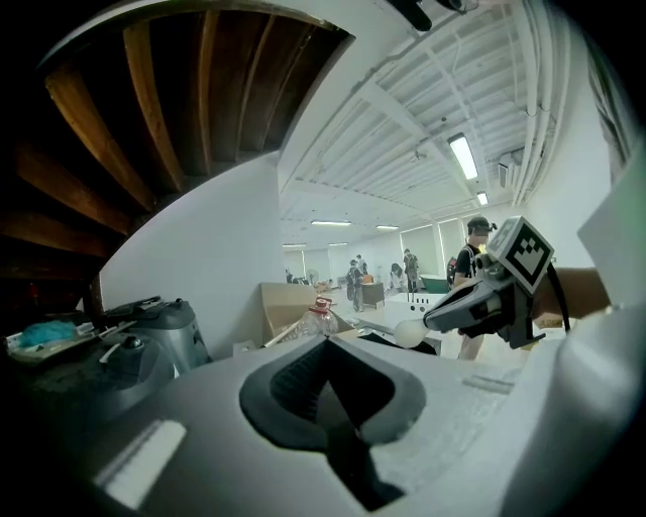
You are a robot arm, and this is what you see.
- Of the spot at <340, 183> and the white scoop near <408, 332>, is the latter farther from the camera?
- No.
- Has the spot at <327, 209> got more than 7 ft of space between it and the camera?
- Yes.
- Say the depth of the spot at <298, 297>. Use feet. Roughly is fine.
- 5 ft.
